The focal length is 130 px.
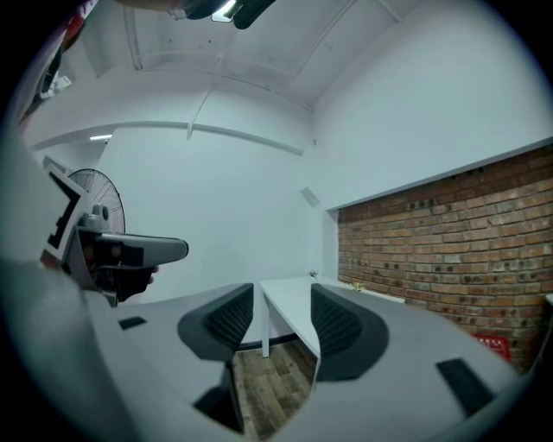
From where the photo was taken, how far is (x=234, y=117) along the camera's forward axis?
1156 millimetres

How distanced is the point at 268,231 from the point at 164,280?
978 mm

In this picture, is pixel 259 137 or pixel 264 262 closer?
pixel 264 262

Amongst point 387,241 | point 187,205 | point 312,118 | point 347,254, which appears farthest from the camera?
point 312,118

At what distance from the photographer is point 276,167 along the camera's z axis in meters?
1.33

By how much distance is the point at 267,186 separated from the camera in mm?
1255

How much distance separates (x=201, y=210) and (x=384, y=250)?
4.839 feet

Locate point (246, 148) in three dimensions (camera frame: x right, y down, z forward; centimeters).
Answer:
(-34.0, -75.1, 122.7)

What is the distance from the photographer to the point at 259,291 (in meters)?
1.06

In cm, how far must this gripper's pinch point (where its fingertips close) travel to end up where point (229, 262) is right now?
103.6

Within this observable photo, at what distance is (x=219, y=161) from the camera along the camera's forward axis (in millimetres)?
1103

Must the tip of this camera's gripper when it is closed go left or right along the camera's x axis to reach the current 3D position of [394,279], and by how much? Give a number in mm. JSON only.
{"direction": "right", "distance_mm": 817}

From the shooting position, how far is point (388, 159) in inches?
27.40

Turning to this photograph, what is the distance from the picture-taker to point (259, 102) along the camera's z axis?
1309 millimetres

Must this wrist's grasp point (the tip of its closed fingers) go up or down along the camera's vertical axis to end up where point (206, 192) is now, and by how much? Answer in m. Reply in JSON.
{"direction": "up", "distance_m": 0.308}

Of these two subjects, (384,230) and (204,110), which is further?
(204,110)

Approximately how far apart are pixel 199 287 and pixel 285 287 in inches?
27.04

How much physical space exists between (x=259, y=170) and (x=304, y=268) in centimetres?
108.8

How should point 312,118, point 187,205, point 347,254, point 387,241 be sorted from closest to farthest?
point 387,241
point 187,205
point 347,254
point 312,118

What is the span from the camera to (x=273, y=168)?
1313mm

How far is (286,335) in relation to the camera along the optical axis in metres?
1.07

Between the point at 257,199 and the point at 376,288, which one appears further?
the point at 257,199

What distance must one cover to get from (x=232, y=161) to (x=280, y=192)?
0.56 metres

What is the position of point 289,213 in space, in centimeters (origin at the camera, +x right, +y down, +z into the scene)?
(10.2, -8.0, 130.4)

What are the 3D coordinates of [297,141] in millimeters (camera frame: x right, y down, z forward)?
(215, -966, 1417)

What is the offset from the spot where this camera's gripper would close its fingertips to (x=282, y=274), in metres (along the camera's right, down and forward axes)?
(0.037, 0.446, 1.066)

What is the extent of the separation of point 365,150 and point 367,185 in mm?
296
